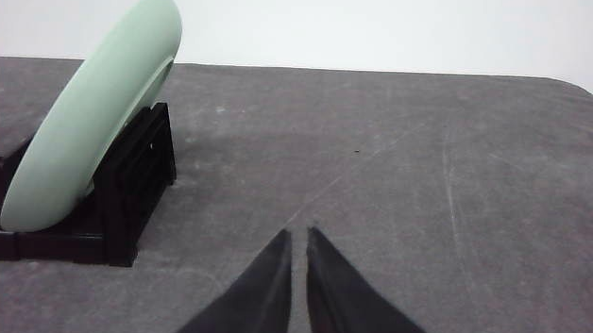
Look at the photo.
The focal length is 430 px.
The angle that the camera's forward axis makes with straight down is 59 deg.
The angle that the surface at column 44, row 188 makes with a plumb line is 19 deg.
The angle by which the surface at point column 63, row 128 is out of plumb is 3 deg.
